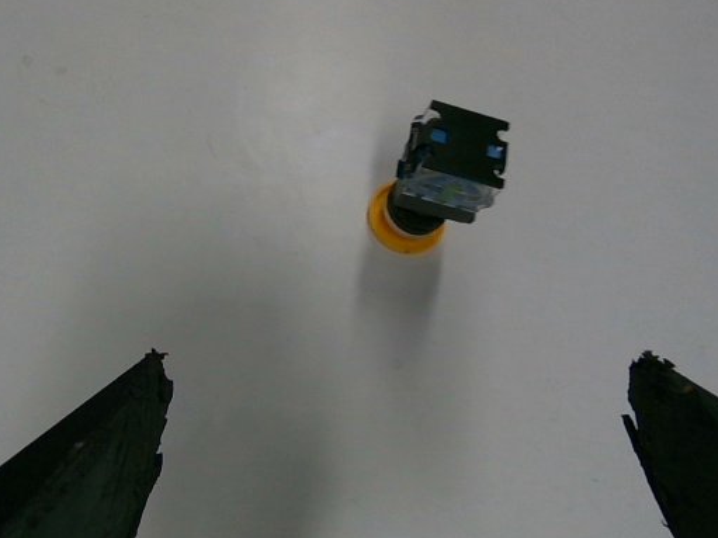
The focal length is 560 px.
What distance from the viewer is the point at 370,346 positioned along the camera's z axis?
25.0 centimetres

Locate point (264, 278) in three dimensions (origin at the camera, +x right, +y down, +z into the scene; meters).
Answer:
(-0.042, 0.004, 0.251)

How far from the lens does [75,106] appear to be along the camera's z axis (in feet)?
0.846

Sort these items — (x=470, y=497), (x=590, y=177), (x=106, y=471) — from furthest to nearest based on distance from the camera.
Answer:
(x=590, y=177)
(x=470, y=497)
(x=106, y=471)

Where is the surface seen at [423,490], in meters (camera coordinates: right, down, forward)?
(0.027, 0.093, 0.237)

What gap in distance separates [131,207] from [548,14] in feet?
0.867

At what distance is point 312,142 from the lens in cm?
27.6

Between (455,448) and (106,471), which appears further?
(455,448)

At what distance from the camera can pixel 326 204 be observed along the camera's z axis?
0.268m

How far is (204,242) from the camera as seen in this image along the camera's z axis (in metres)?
0.250

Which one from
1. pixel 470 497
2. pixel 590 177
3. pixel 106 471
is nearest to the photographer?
pixel 106 471

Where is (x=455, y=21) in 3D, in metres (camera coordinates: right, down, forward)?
(0.055, -0.141, 0.319)

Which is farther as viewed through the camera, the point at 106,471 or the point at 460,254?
the point at 460,254

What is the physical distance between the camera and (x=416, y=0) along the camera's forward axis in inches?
12.50

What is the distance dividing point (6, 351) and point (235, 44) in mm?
181

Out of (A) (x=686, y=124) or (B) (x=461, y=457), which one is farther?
(A) (x=686, y=124)

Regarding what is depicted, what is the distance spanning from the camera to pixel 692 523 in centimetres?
8.5

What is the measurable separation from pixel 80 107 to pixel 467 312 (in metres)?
0.206

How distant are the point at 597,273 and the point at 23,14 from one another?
1.030 ft

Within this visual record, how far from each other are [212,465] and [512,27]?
0.284 m

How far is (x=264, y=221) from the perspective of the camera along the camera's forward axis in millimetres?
259

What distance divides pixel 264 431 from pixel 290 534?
0.041 meters

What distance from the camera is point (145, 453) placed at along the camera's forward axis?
8.8cm
